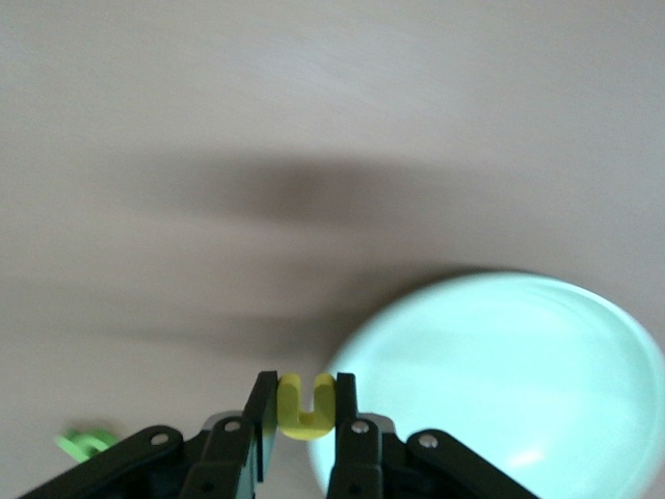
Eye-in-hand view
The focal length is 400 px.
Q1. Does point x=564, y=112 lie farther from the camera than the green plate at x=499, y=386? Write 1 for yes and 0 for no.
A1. 0

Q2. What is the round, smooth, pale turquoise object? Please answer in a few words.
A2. A plate or shallow bowl

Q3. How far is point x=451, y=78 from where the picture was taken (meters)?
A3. 0.195 metres

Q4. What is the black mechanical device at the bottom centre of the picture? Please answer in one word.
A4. Gripper

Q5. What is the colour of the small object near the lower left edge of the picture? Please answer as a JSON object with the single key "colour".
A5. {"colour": "green"}

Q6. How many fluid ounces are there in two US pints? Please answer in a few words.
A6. 32 US fluid ounces

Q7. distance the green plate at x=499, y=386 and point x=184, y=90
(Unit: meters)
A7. 0.240 metres

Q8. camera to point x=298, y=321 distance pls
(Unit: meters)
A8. 0.233 metres

